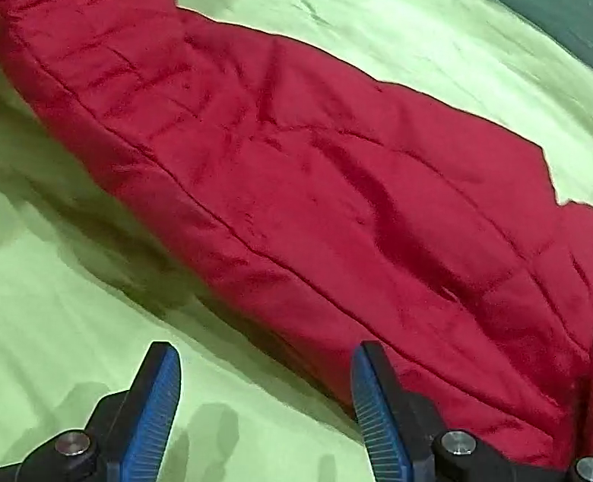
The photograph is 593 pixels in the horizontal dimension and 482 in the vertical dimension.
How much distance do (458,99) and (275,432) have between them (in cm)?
26.4

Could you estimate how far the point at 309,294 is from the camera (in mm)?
151

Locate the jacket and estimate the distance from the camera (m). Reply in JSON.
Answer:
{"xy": [289, 161], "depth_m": 0.184}

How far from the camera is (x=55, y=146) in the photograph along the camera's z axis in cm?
17.7

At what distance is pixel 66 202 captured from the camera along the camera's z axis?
17.2cm

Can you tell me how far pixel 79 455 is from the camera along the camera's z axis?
6.9cm

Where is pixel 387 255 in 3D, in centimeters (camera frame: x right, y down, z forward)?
(3.5, 0.6, 17.9)

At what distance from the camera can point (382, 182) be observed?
186 mm

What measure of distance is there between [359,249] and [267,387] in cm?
6.0

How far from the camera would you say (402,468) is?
0.243 feet

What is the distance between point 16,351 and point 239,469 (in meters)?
0.089

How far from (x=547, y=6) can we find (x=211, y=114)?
379mm

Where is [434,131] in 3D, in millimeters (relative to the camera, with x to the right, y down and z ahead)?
(65, -51, 211)

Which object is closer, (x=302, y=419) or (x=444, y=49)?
(x=302, y=419)

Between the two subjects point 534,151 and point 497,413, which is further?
point 534,151

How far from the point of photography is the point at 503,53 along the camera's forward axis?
371 mm

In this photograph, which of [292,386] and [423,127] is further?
[423,127]

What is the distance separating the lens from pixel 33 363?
0.144 metres
